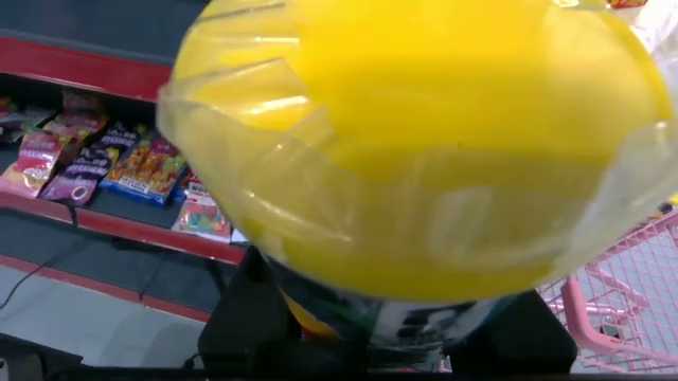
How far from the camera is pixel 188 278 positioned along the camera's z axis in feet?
3.536

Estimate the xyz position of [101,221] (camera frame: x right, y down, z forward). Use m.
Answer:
(-0.512, 0.065, 0.755)

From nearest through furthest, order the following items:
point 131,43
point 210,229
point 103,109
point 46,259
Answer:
point 131,43 < point 210,229 < point 103,109 < point 46,259

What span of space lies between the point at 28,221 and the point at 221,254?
90.9 cm

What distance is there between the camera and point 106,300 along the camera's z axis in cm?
111.6

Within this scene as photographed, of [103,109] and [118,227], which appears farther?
[103,109]

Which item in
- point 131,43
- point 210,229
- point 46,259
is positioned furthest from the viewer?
point 46,259

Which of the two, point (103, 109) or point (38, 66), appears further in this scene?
point (103, 109)

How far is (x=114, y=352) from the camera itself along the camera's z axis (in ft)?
3.413

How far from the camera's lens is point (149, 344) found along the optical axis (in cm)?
105.2

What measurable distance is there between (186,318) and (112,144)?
56.5 centimetres

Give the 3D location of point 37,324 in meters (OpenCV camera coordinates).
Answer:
(-0.923, 0.407, 1.081)

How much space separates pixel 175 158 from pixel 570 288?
78.7 centimetres

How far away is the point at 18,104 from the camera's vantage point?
0.954 meters

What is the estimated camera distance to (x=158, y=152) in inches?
31.76

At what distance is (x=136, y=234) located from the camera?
74.7 cm

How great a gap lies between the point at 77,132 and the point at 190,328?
63.0cm

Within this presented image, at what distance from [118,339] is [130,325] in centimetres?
4.7

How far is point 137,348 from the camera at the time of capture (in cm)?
104.7

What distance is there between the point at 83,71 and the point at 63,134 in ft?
1.891

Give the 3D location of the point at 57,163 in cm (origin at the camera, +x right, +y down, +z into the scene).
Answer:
(-64.4, -6.5, 80.3)

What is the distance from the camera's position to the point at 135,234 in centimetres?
74.8

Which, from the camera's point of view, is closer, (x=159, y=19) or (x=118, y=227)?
(x=159, y=19)
